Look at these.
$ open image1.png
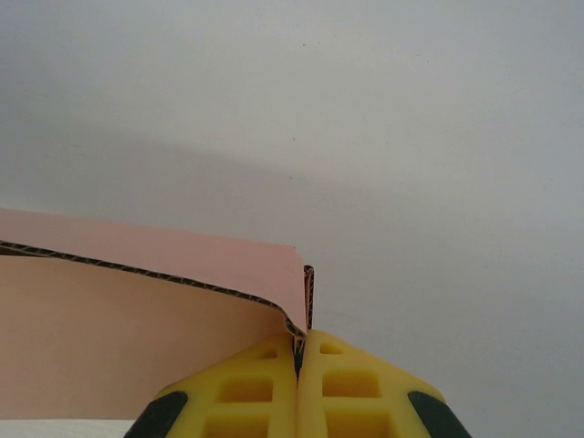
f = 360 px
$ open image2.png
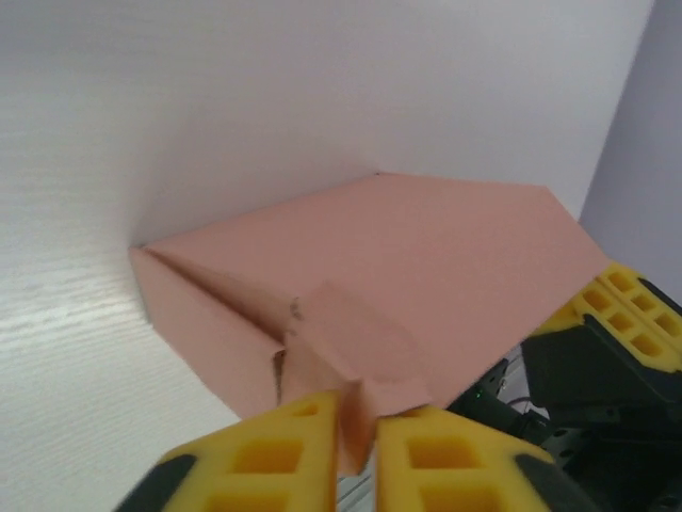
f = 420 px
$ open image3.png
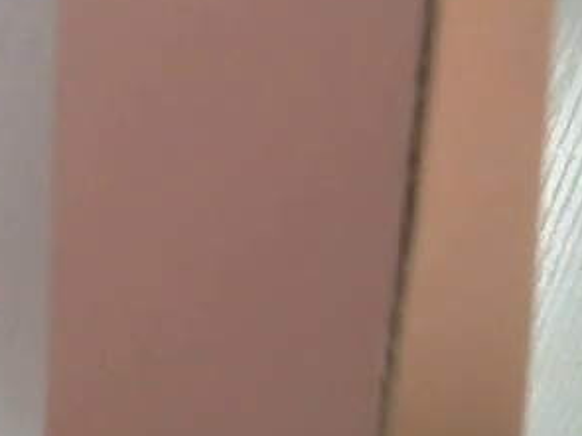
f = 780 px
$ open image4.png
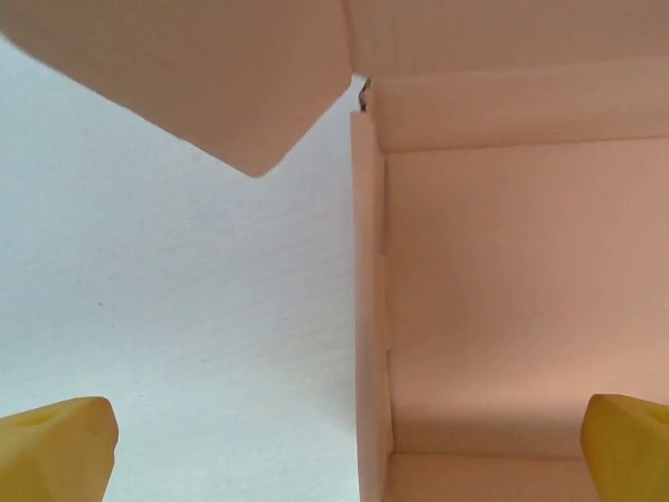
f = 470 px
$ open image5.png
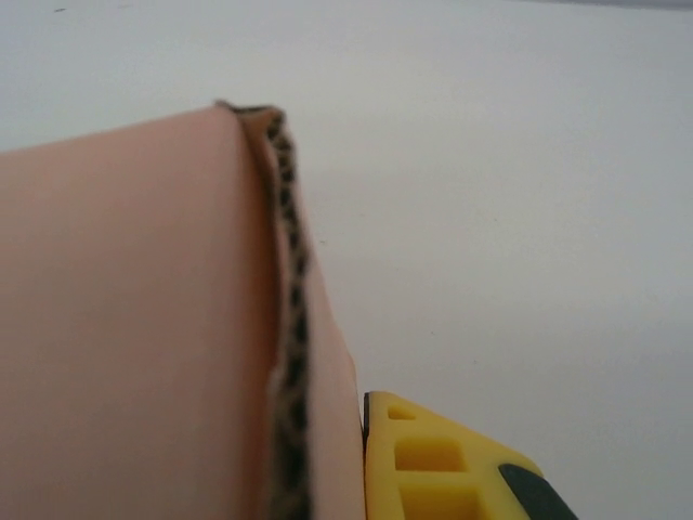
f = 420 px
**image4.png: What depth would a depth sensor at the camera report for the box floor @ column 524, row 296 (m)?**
0.148 m.

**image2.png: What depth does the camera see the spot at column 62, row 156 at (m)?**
0.136 m.

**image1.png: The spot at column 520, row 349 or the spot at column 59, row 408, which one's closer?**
The spot at column 59, row 408.

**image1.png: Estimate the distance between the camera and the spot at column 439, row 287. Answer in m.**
0.218 m.

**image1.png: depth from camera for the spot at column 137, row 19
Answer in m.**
0.253 m.

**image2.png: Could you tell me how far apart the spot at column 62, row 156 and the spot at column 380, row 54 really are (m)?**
0.156 m.

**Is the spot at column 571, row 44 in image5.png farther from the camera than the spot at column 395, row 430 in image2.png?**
Yes.

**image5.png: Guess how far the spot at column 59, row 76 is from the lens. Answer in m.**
0.275 m.

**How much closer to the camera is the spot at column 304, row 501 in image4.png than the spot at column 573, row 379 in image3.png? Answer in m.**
0.039 m.

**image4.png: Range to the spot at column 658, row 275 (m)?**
0.142 m.

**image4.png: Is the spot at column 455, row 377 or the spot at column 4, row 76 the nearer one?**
The spot at column 455, row 377.

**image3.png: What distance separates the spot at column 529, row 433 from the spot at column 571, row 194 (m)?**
0.057 m.

